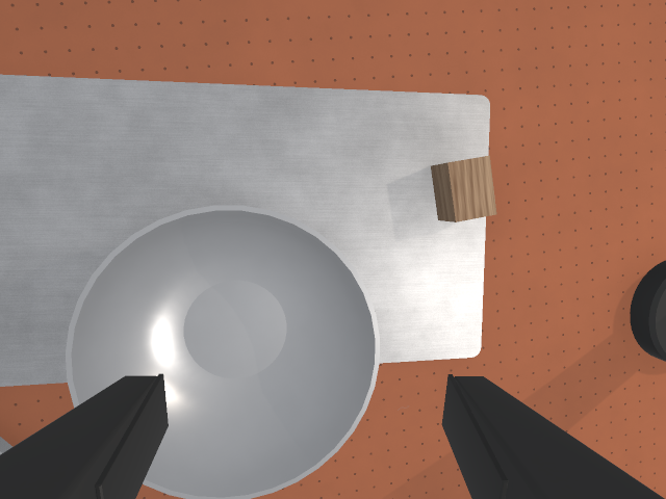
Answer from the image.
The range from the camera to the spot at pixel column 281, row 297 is 32.0 centimeters.
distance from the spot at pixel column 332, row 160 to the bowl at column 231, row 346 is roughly 15.0 centimeters
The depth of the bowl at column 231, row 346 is 31.8 centimeters.
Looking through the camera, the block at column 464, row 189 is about 30.6 centimeters away.
